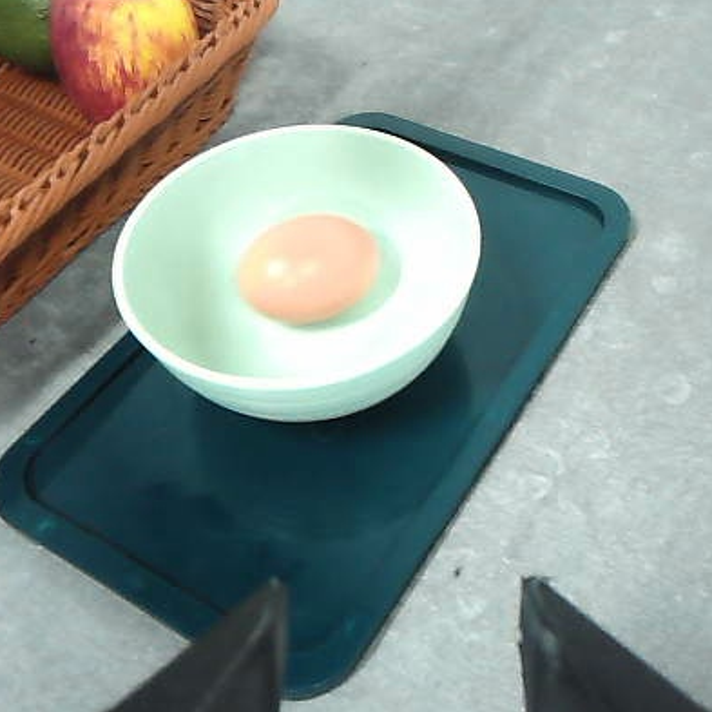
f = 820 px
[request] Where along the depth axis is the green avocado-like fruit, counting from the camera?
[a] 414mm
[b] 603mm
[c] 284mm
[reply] a
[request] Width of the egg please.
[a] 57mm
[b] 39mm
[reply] a
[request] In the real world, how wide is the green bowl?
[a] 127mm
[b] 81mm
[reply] a
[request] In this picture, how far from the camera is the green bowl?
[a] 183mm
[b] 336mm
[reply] b
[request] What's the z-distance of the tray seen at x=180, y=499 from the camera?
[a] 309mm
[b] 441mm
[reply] a
